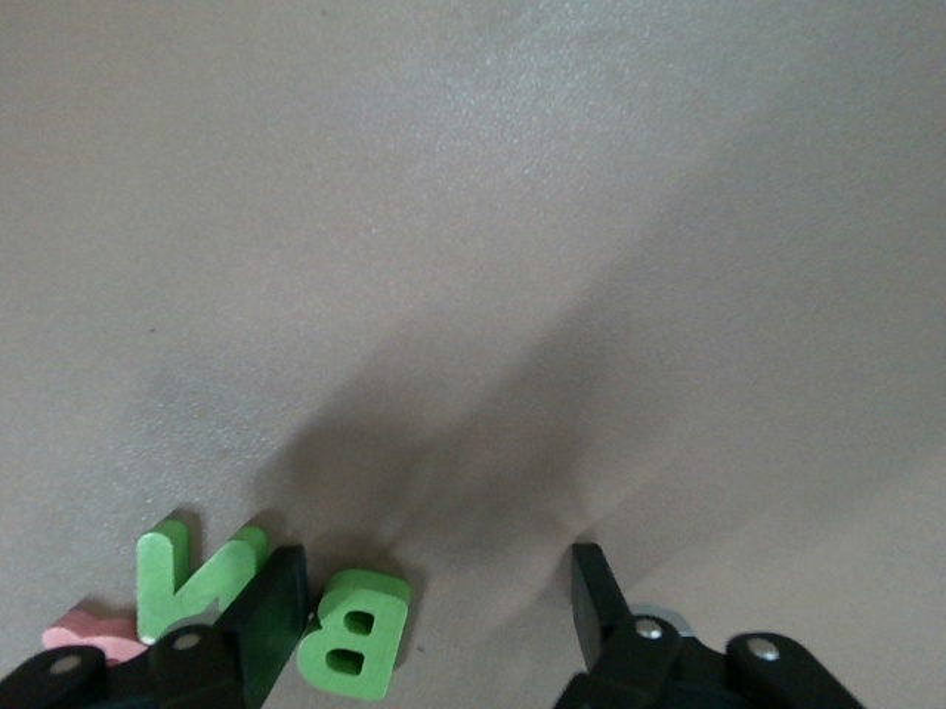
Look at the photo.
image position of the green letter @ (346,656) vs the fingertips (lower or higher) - lower
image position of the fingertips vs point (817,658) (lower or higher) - higher
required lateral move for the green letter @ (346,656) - left
